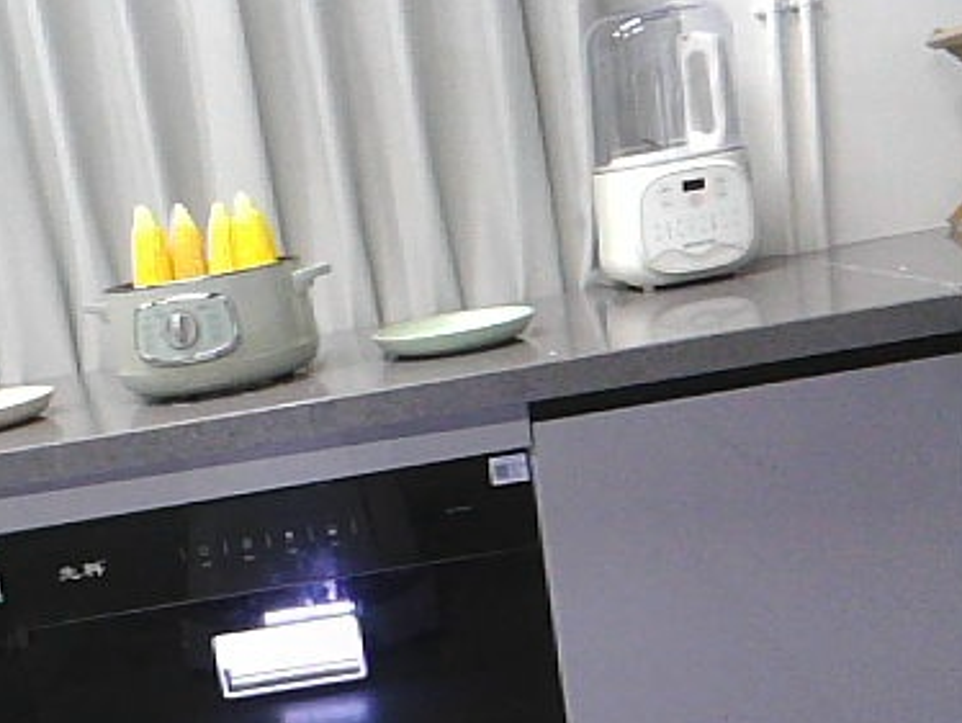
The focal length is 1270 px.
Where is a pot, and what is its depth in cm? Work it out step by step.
Position in the image: (230, 330)
Edge pixels: (105, 349), (313, 314)
Size in pixels = √((313 - 105)² + (349 - 314)²) = 211 px
True size ≈ 24.7 cm
Depth = focal length × true size / size in pixels = 1270 × 24.7 / 211 = 148.7 cm
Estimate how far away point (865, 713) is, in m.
1.446
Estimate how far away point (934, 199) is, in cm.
190.4
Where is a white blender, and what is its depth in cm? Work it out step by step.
Position in the image: (670, 158)
Edge pixels: (646, 11), (683, 279)
Size in pixels = √((683 - 646)² + (279 - 11)²) = 271 px
True size ≈ 35.8 cm
Depth = focal length × true size / size in pixels = 1270 × 35.8 / 271 = 167.8 cm
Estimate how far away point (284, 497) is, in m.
1.375
